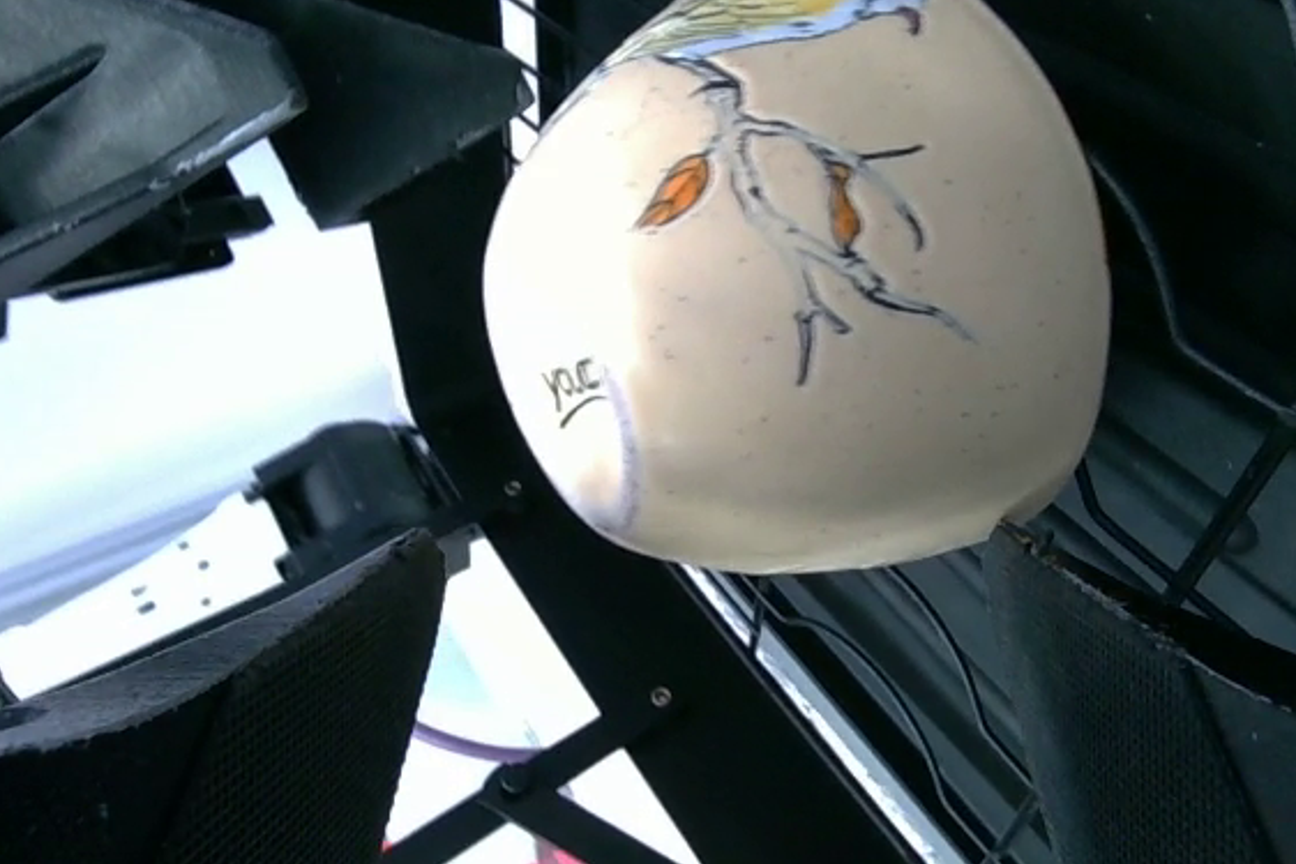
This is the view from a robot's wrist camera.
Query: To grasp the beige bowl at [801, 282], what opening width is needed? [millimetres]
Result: 91 millimetres
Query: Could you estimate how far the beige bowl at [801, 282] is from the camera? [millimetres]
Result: 116 millimetres
